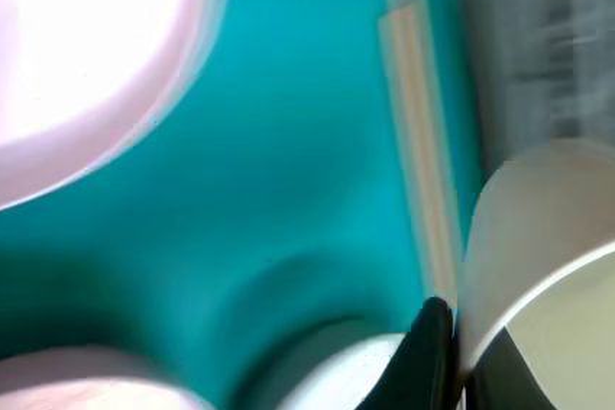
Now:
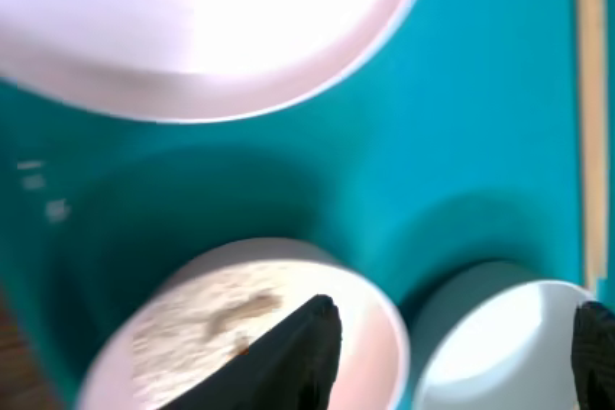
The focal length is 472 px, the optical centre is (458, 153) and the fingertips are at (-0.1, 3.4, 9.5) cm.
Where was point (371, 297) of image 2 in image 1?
[182, 406]
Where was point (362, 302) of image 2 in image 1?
out of view
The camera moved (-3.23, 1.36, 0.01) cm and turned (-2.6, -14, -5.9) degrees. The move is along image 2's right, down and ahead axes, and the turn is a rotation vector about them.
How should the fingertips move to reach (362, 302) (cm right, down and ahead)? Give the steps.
In image 1: out of view, so can't triangulate
Depth ≈ 21.6 cm
Right of the camera = (x − centre x) × depth ÷ focal length = (362 − 458) × 21.6 ÷ 472 = -4.4 cm
Down from the camera = (y − centre y) × depth ÷ focal length = (302 − 153) × 21.6 ÷ 472 = 6.8 cm
From the fingertips = (right, down, depth) − fingertips = (-4.4, 6.8, 21.6) − (-0.1, 3.4, 9.5) = (-4.3, 3.4, 12.1) cm
Would closing now pinch that exact spot? no
